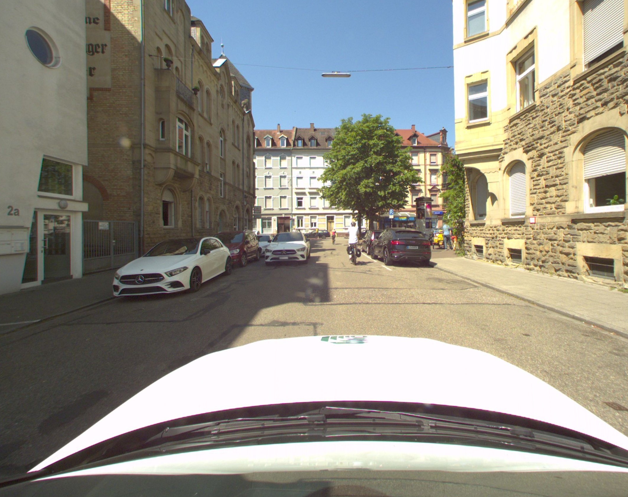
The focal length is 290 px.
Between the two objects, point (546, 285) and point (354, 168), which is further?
point (354, 168)

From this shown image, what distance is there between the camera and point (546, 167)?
8.04 meters

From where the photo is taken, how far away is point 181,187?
54.4 ft

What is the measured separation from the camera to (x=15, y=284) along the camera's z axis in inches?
327

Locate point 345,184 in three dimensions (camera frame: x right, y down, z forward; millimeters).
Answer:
(2576, -4999, 22047)

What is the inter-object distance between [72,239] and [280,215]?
41.1m

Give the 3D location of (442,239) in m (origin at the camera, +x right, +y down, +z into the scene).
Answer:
(8.60, -0.60, 18.28)

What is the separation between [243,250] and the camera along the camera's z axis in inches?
498

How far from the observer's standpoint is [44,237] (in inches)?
361

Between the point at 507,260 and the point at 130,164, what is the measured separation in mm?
16332

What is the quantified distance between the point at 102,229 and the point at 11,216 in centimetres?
576

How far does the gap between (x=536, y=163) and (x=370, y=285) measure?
269 inches

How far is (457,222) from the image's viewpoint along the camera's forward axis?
14044 mm

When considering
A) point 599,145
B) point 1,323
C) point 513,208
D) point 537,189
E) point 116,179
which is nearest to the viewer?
point 1,323

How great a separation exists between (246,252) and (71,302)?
6481 millimetres

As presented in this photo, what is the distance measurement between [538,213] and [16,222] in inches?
591

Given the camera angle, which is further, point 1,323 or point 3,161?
point 3,161

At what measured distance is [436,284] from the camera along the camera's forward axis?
25.7 ft

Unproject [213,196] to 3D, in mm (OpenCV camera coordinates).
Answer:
(-7146, -3804, 21213)

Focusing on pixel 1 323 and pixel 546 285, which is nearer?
pixel 1 323

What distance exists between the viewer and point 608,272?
21.3 feet

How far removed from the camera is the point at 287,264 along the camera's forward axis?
12.6 metres

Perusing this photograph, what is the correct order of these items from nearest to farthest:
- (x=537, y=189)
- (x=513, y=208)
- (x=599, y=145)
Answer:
(x=599, y=145)
(x=537, y=189)
(x=513, y=208)
